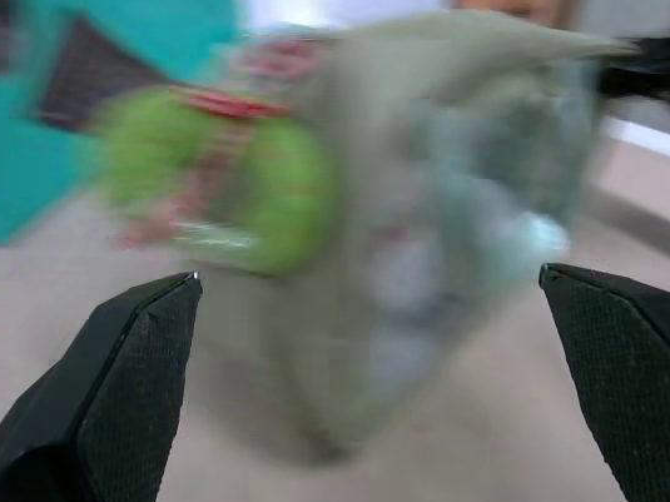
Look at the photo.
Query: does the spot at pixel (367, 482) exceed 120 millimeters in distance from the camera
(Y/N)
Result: Y
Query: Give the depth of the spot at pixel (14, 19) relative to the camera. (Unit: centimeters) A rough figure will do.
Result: 29 centimeters
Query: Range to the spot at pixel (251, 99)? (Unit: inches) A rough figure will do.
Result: 6 inches
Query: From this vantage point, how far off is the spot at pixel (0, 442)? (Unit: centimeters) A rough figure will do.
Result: 6 centimeters
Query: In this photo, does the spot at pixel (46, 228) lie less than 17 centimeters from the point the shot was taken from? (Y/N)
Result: N
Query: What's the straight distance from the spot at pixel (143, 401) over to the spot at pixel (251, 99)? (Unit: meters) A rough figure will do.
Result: 0.12 meters
